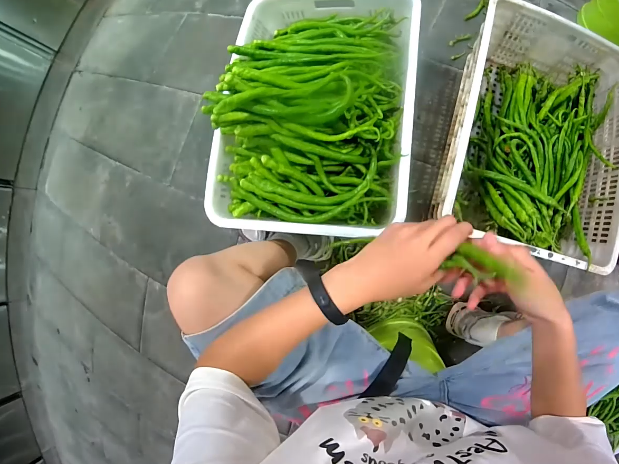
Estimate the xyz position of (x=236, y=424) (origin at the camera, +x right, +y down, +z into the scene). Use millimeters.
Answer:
(-83, 184, 274)

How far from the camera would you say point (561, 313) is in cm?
24.5

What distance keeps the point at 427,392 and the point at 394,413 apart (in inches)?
5.35

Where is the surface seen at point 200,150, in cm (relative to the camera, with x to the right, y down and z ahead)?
(-35.0, -24.3, 94.7)

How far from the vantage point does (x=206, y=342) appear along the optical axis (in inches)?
15.87

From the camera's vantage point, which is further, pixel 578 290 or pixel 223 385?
pixel 578 290

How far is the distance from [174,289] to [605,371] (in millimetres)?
655

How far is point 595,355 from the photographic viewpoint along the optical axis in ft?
1.07

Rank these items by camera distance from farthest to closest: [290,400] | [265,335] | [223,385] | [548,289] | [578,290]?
[578,290] → [290,400] → [265,335] → [223,385] → [548,289]

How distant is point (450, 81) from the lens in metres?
0.76

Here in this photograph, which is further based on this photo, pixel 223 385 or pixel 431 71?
pixel 431 71

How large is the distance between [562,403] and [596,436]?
0.218ft

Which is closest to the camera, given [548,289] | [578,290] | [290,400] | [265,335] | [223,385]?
[548,289]

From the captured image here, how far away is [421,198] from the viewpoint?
78.1 centimetres

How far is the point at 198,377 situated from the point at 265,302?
0.434 ft

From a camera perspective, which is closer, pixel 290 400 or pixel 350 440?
pixel 350 440

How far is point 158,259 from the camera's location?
101.8 cm

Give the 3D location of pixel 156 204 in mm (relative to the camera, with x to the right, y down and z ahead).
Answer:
(-519, -86, 995)

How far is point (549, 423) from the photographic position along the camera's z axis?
0.795 ft

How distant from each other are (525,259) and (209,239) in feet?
2.77

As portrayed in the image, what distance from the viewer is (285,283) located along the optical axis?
1.545 feet

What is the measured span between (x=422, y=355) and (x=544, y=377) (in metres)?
0.35

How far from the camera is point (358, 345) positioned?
19.17 inches
